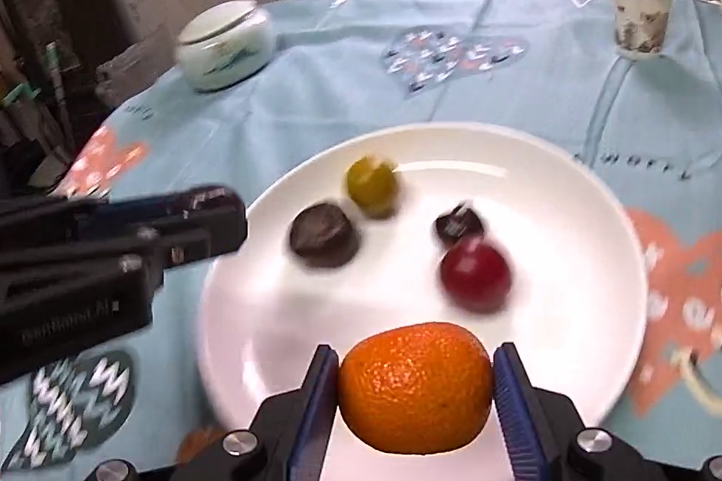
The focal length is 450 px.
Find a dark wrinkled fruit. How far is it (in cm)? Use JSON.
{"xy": [324, 237], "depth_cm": 27.8}
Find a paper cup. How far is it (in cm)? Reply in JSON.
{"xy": [644, 1], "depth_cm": 36.3}
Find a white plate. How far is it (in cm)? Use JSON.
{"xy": [574, 317], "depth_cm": 23.6}
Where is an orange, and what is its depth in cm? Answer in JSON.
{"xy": [415, 387], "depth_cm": 10.3}
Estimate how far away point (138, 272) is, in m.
0.099
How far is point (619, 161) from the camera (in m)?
0.320
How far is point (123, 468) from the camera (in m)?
0.060
